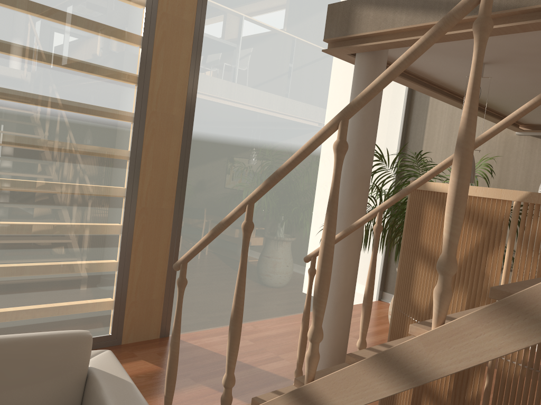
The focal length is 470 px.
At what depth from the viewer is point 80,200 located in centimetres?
353

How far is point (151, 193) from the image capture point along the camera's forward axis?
12.9 ft

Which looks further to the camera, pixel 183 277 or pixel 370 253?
pixel 370 253

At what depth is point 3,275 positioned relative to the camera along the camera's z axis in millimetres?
3239

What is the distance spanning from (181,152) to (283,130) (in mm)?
1262

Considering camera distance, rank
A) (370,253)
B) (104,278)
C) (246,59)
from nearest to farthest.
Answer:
(104,278), (246,59), (370,253)

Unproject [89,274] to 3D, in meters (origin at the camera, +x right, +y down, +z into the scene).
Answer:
(-1.42, 0.56, 3.65)

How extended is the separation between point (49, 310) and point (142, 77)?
1924mm

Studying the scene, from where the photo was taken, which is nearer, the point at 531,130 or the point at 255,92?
the point at 255,92

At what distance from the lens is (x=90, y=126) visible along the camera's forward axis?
351 cm

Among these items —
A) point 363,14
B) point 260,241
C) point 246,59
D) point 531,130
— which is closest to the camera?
point 363,14

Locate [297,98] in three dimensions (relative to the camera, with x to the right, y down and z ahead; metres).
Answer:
(0.29, -1.10, 4.97)

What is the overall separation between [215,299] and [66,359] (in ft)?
8.26

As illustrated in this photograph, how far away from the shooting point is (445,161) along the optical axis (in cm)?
225

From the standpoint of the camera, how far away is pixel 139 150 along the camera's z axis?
12.5 ft

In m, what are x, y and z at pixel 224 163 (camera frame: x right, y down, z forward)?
(-0.43, -0.37, 4.43)

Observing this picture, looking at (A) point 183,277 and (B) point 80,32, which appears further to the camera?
(B) point 80,32

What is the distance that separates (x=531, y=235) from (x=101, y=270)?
3.01m

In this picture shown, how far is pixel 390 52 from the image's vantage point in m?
3.13

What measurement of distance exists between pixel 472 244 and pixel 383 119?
13.1 feet

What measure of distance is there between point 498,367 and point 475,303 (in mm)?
303

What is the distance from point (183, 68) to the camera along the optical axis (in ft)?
13.0

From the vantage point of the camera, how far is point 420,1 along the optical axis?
8.30 ft
